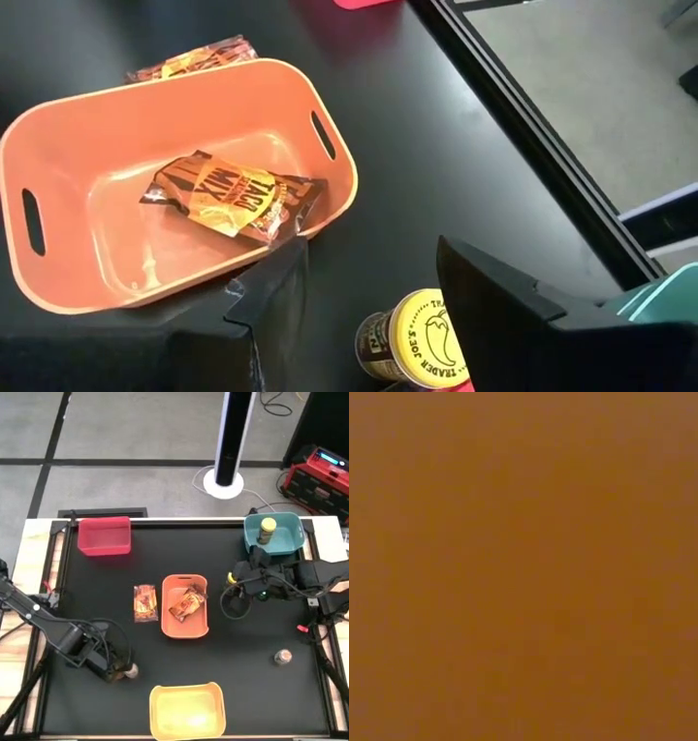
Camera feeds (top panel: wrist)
Prompt: Any idea how far the yellow-lidded jar located at <420, 337> is from the point at <125, 316> in centimeters?
Response: 21.2

Prompt: hey which is further back, the yellow-lidded jar located at <420, 337> or the point at <173, 229>
Response: point at <173, 229>

Prompt: Which one is deeper in the image, the point at <557, 259> or the point at <627, 310>?
Response: point at <557, 259>

Prompt: Tell me the distance from the viewpoint to the point at <625, 267>. Answer in centimeters.
Response: 34.8

